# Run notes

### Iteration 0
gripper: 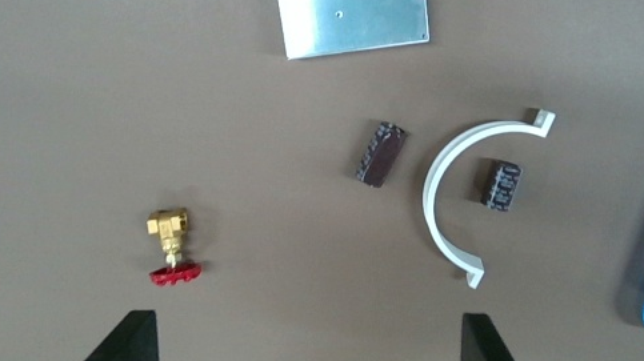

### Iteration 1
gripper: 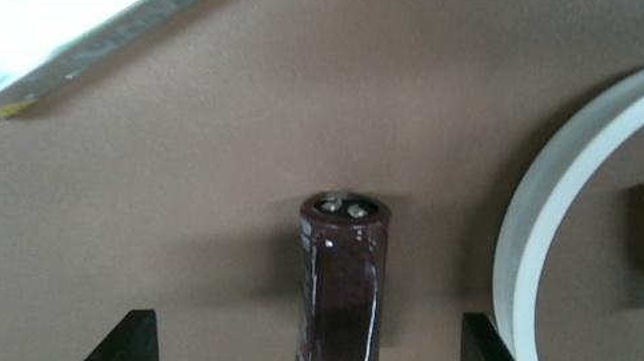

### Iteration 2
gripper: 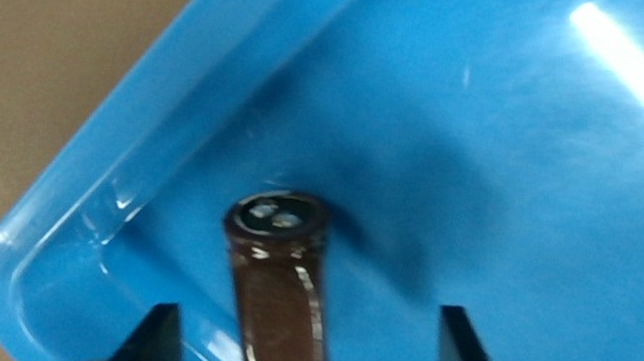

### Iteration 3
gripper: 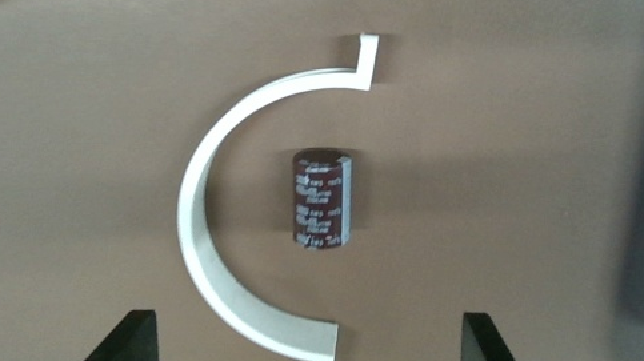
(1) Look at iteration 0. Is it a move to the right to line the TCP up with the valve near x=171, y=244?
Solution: Nope.
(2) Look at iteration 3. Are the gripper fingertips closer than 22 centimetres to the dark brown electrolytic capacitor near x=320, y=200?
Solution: Yep.
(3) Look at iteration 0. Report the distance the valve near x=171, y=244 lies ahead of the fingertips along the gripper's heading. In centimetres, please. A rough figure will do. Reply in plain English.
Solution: Roughly 36 centimetres.
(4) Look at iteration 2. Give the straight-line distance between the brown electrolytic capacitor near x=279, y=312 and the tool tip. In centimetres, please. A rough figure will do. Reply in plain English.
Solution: 3 centimetres, roughly.
